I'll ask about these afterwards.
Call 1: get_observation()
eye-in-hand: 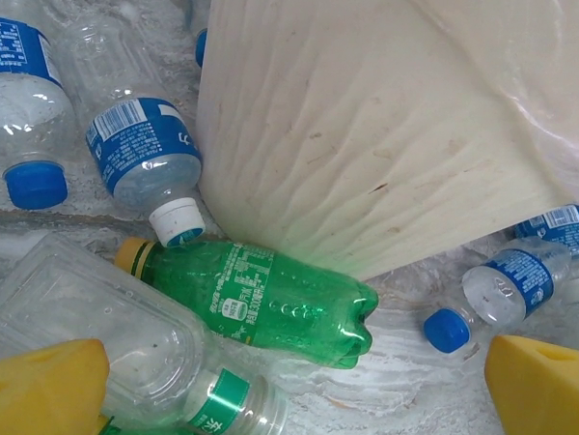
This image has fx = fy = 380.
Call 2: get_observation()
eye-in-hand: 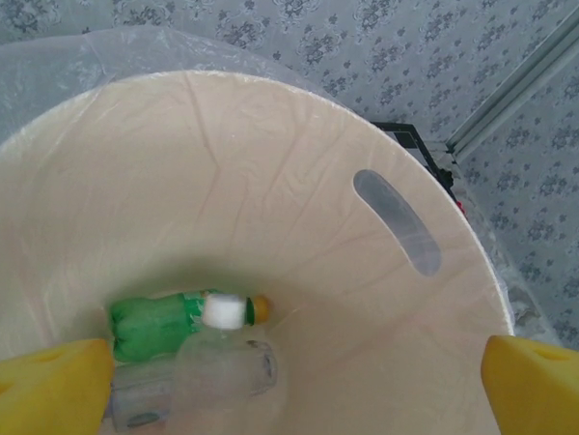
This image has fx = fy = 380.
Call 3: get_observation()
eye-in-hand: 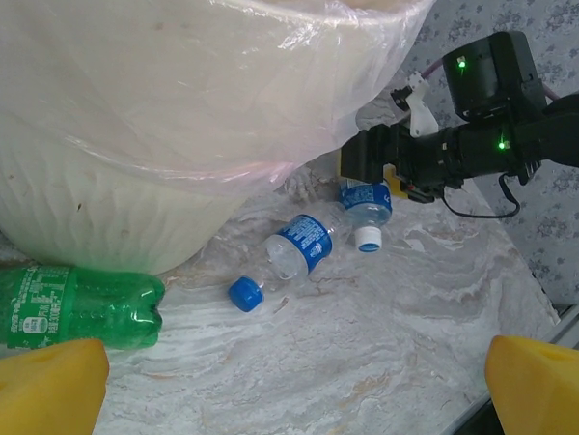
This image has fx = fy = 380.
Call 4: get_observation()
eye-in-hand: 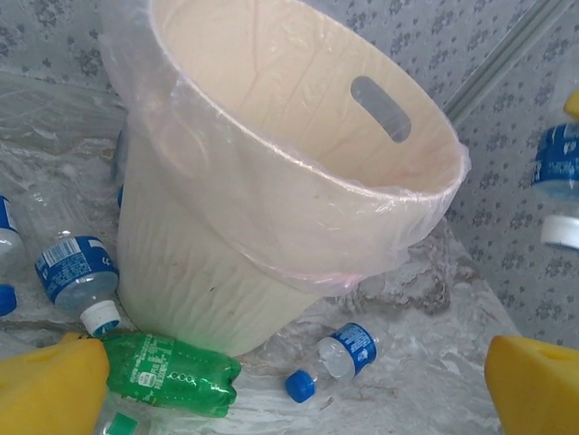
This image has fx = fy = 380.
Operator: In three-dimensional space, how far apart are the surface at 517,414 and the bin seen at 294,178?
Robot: 13.9 cm
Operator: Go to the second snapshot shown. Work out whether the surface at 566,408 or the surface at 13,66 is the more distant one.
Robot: the surface at 13,66
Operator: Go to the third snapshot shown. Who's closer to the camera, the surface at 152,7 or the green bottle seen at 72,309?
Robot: the surface at 152,7
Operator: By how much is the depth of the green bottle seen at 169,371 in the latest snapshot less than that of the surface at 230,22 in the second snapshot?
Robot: 12.9 cm
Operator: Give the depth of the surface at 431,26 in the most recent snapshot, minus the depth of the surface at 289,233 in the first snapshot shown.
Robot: 49.9 cm
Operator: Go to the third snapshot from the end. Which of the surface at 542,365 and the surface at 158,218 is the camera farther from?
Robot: the surface at 158,218
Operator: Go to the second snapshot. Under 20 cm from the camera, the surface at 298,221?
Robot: no
